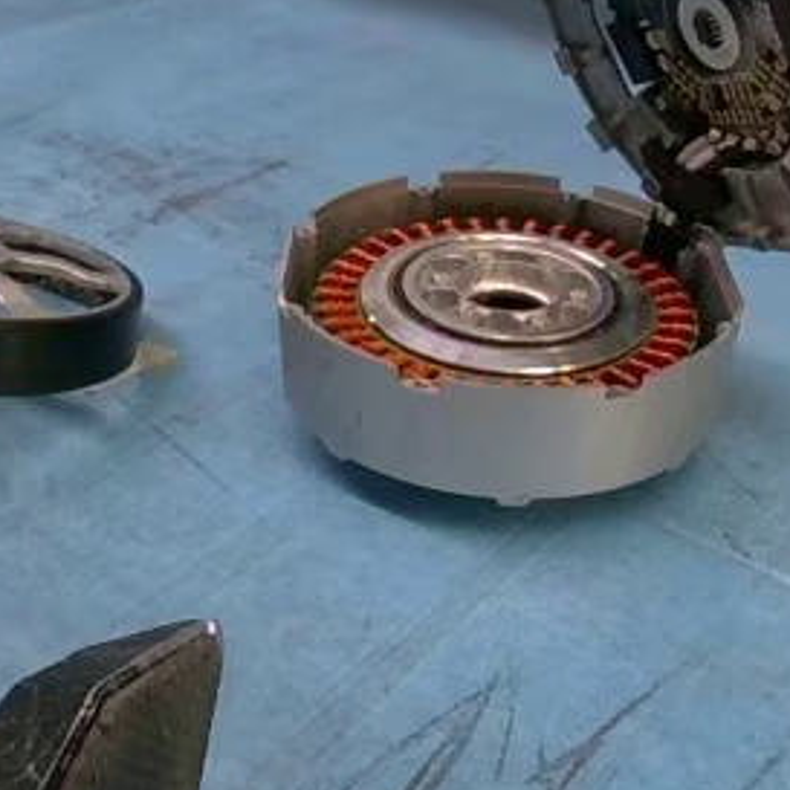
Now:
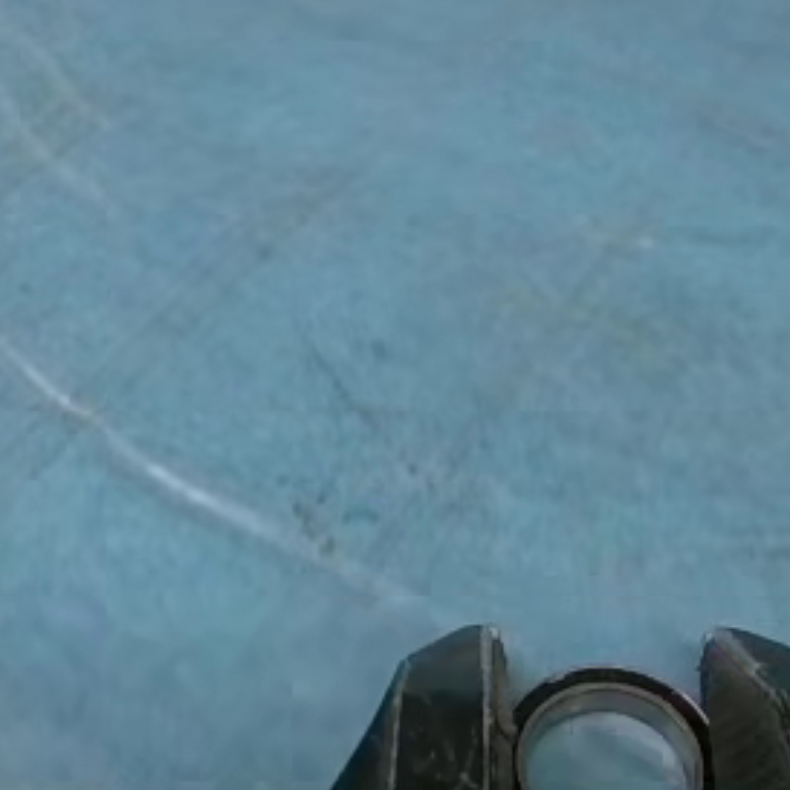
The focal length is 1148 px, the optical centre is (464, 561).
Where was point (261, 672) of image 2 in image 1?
[720, 600]
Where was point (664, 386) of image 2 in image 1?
out of view
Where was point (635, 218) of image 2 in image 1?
out of view
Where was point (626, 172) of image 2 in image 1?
out of view
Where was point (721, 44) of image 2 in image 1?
out of view
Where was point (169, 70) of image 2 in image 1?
hidden
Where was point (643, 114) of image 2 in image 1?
out of view
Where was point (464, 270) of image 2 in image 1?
out of view
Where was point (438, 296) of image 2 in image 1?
[778, 438]
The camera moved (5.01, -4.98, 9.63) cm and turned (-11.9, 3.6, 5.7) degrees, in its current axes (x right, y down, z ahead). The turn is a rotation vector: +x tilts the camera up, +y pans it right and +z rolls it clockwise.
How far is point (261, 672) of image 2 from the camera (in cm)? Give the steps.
Match in image 1: (720, 600)
Lens distortion: small
With the camera's turn undone = (720, 600) rotated by (11.9, -3.6, -5.7) degrees = (639, 338)
Shift in x = 639 - 261 = 378 px
Pixels from centre = 639 - 464 = 175 px
Depth = (focal length · move right - pixels from centre · move ahead) / shift = (1148 · 5.01 - 175 · 9.63) / 378 = (5751.48 - 1685.25) / 378 = 4066.23 / 378 = 10.8 cm
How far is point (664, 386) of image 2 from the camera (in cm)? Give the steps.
Match in image 1: out of view, so can't triangulate
Estimated depth ≈ 13.3 cm
